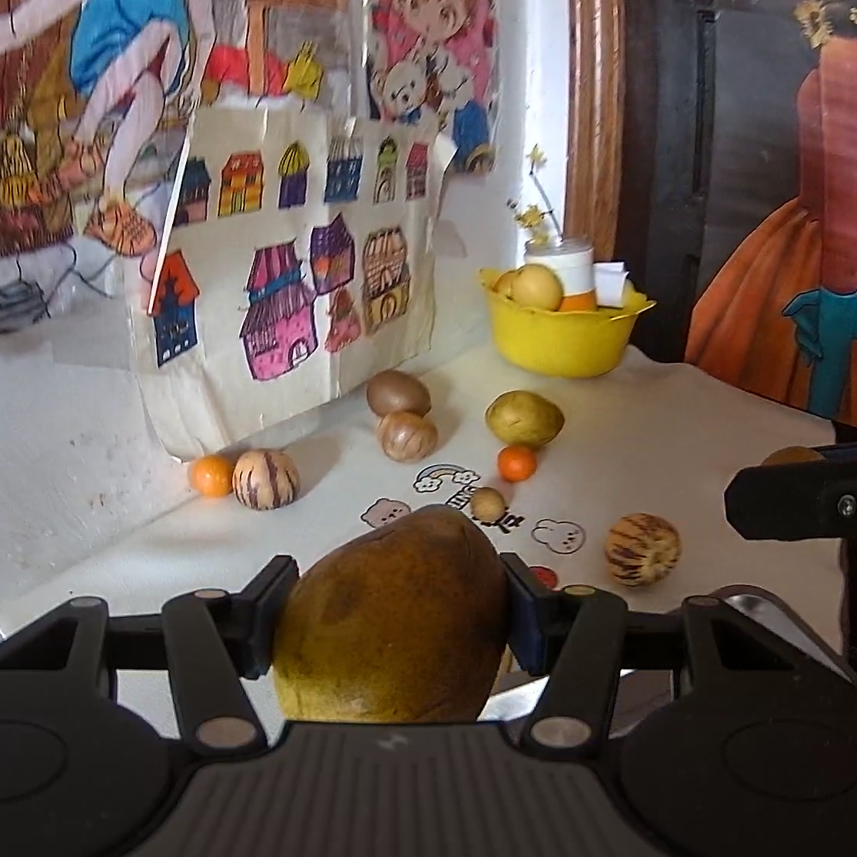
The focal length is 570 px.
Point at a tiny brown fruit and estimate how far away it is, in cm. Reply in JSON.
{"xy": [489, 506], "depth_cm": 42.7}
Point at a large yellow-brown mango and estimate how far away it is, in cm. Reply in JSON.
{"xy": [389, 619], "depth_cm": 10.5}
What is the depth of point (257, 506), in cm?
43.0
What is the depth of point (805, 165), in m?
0.651
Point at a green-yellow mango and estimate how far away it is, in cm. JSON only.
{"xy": [523, 420], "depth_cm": 50.0}
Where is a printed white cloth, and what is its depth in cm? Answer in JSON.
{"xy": [681, 435], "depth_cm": 55.1}
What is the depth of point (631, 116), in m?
0.748
